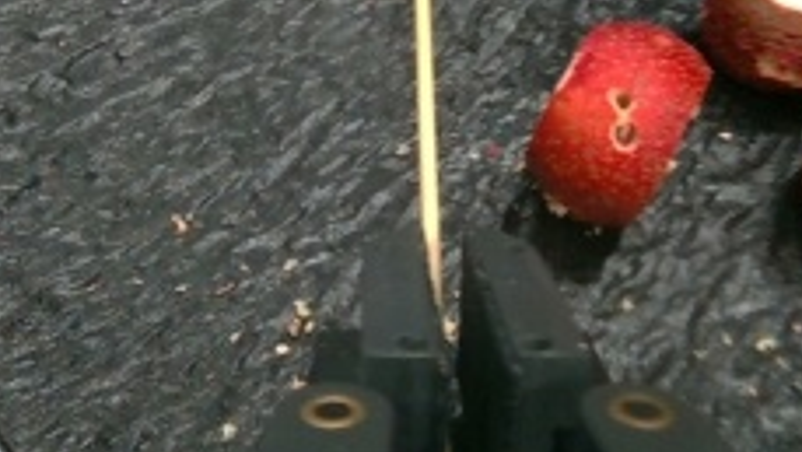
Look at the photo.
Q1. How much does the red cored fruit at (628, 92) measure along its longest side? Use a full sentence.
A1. The longest measurement of the red cored fruit at (628, 92) is around 0.032 m.

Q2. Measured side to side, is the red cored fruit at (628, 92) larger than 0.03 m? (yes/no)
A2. No.

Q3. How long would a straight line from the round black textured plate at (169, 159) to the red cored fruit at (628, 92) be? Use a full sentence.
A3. The round black textured plate at (169, 159) and the red cored fruit at (628, 92) are 0.074 m apart.

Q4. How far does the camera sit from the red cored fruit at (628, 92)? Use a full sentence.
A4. The range from the camera to the red cored fruit at (628, 92) is 0.112 m.

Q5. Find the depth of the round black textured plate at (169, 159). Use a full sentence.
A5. The round black textured plate at (169, 159) appears at a camera distance of 0.129 m.

